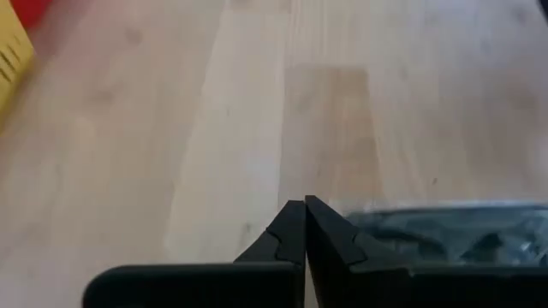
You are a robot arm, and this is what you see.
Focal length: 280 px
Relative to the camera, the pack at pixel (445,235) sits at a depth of 11.6 cm.
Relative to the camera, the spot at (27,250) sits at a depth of 10.9 cm.
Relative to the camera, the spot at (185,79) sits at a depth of 15.6 cm.
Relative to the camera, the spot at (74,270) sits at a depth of 10.5 cm.
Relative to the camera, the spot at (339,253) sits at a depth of 6.4 cm.
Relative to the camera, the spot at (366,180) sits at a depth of 12.6 cm.
